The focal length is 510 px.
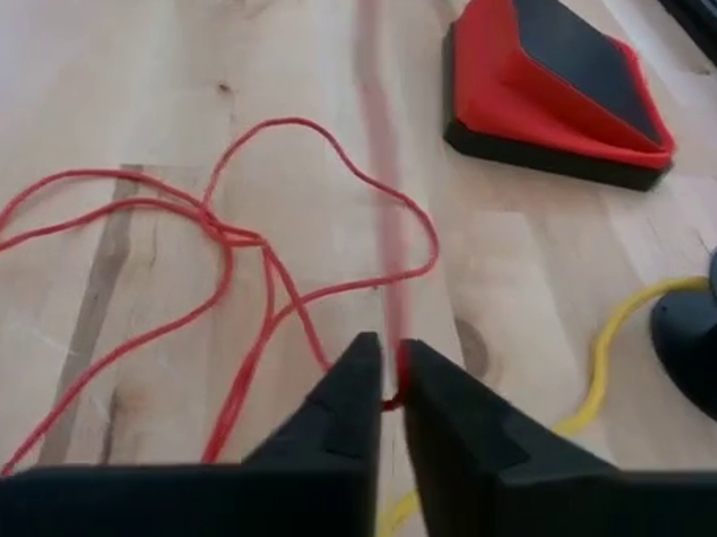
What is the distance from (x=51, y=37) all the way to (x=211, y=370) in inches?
8.23

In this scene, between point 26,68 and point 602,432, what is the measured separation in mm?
292

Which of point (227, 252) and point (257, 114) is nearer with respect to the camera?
point (227, 252)

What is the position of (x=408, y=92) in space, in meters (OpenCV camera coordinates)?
(0.027, -0.095, 0.275)

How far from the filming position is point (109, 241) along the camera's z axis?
0.187 m

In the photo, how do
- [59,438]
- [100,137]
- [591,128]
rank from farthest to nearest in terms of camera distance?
[591,128] > [100,137] > [59,438]

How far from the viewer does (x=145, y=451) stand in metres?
0.146

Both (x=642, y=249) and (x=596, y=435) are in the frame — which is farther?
(x=642, y=249)

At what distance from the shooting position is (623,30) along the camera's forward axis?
0.364m

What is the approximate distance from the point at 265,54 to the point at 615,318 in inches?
8.51

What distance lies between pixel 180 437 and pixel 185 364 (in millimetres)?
24

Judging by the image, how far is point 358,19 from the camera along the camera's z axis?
31.3cm

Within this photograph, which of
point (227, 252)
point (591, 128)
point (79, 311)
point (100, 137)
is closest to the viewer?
point (79, 311)

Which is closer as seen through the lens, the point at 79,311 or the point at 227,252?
the point at 79,311

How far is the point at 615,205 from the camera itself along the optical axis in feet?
0.810

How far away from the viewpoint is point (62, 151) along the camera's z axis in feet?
0.688

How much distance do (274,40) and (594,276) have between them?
20.9cm

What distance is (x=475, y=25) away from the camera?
269 mm

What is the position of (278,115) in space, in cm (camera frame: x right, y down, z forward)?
(-3.9, -7.4, 24.6)

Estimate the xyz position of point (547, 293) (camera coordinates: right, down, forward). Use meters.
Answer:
(0.076, 0.010, 0.206)

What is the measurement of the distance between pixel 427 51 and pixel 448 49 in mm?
14

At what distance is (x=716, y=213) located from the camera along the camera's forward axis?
0.838 feet

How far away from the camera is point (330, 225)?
209 mm
